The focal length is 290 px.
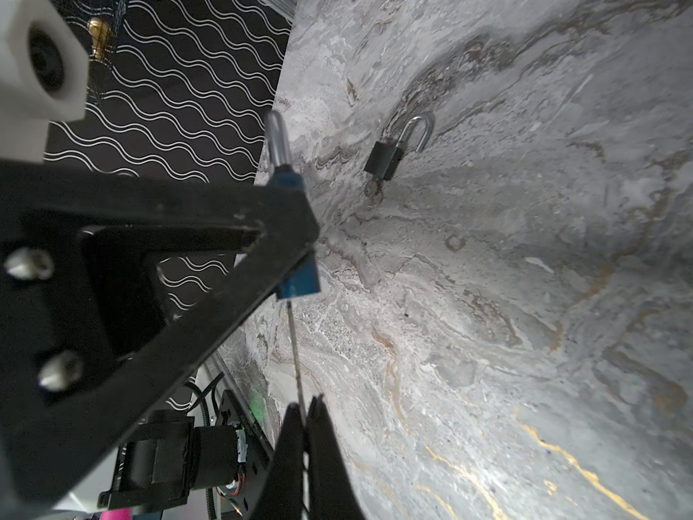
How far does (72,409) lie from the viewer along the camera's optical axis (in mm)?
48

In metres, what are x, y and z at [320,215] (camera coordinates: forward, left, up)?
(0.356, 0.035, 0.052)

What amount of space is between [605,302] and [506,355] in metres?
0.050

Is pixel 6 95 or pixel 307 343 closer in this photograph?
pixel 6 95

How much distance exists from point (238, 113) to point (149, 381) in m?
0.672

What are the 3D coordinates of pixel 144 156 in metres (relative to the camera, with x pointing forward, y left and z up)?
(0.507, 0.390, 0.187)

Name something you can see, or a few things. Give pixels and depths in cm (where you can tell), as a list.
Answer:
- black padlock [386,161]: 27.0 cm
- blue padlock [299,280]: 8.2 cm
- key [295,352]

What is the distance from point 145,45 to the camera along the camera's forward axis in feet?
1.606

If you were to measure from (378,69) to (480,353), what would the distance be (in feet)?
0.941

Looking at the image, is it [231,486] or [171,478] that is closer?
[171,478]

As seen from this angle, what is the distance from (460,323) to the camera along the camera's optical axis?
20.1 cm

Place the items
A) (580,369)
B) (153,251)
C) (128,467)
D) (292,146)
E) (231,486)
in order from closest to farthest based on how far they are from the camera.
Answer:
(153,251) < (580,369) < (128,467) < (231,486) < (292,146)

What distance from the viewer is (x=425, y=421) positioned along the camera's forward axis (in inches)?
8.07

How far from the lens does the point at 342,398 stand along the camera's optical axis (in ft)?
0.872

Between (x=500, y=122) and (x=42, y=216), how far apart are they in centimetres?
23.9

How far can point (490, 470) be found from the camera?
0.566 ft

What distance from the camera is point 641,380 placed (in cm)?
14.0

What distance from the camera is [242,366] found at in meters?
0.445
